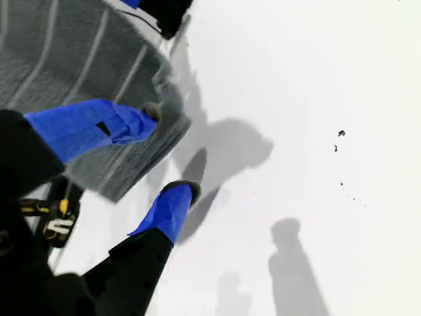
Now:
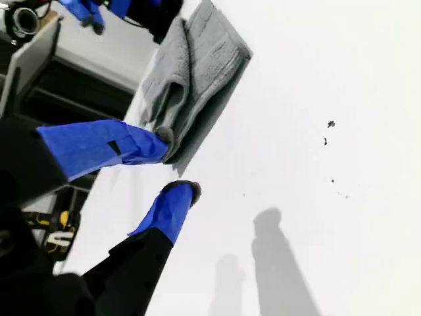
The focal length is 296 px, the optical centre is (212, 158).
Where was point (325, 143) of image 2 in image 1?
[336, 150]
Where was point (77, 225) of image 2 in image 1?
[77, 214]
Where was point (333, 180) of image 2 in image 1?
[342, 184]
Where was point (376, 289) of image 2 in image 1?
[378, 283]
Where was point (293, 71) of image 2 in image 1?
[306, 79]
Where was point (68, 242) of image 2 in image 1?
[67, 230]
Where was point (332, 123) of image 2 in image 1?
[342, 132]
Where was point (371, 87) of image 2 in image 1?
[381, 102]
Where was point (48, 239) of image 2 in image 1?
[47, 226]
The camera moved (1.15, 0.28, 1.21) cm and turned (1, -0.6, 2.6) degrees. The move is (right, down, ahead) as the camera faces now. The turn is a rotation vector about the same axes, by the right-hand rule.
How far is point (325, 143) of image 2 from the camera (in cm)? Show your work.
Match in image 1: (336, 150)
Lens distortion: small
With the camera's turn undone = (336, 150) rotated by (-1, 0.6, -2.6) degrees = (339, 149)
Disparity in x = 339 - 325 = 14 px
Pixels from centre = 339 - 212 = 127 px
Depth = (focal length * move right - pixels from centre * move ahead) / disparity = (296 * 1.15 - 127 * 1.21) / 14 = (340.4 - 153.67) / 14 = 186.73 / 14 = 13.3 cm
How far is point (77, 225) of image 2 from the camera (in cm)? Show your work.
Match in image 1: (77, 214)
Lens distortion: small
With the camera's turn undone = (77, 214) rotated by (-1, 0.6, -2.6) degrees = (83, 225)
Disparity in x = 83 - 77 = 6 px, too small to triangulate
Estimated depth: about 92.6 cm
